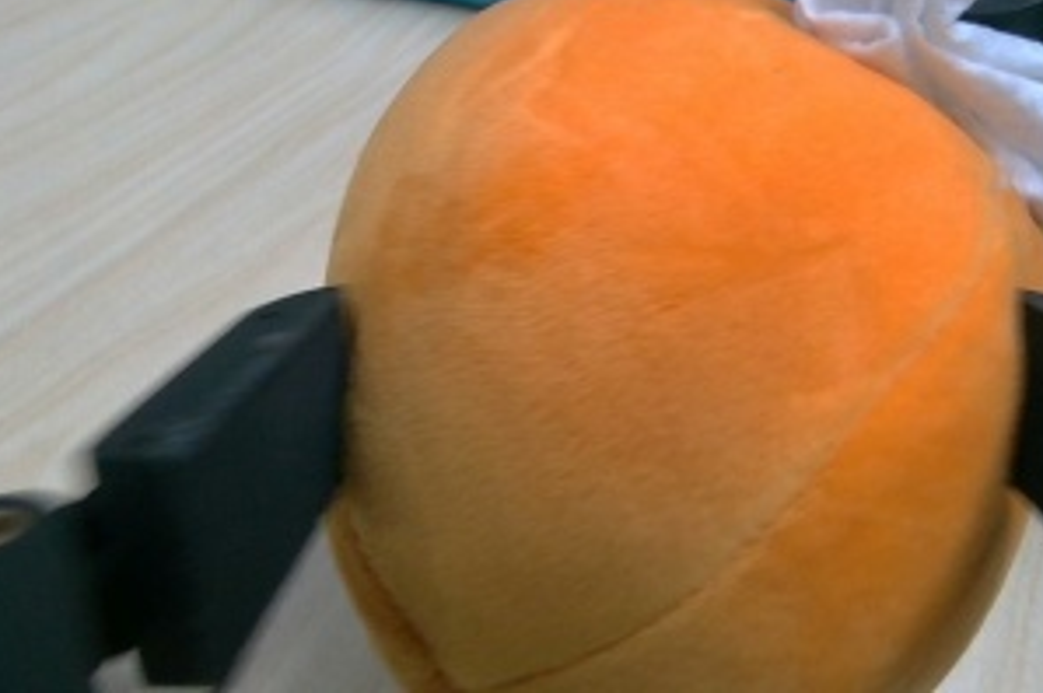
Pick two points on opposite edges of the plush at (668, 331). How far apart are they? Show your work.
True size ≈ 7.3 cm
Edges: (357, 327), (1019, 336)
Size in pixels = √((1019 - 357)² + (336 - 327)²) = 662 px
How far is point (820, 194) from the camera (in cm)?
7.7
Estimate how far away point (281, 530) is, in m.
0.071
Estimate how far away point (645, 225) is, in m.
0.075
